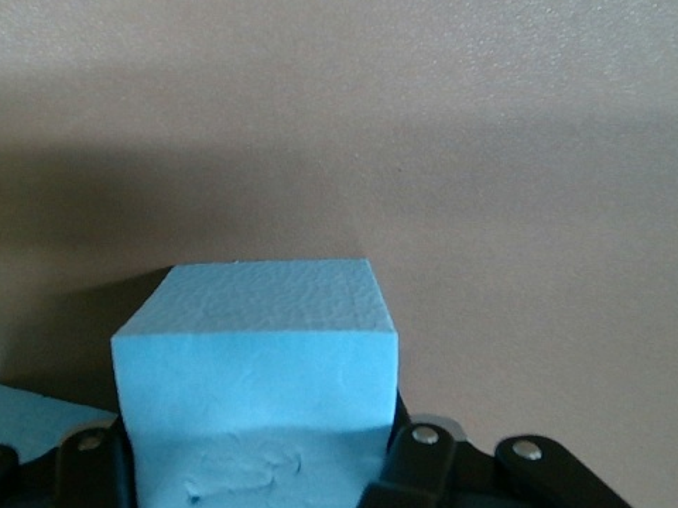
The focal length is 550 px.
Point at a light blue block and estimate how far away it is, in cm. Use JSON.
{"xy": [257, 367], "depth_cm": 10.6}
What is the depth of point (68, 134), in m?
0.16
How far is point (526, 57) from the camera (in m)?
0.16
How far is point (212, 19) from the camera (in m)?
0.16
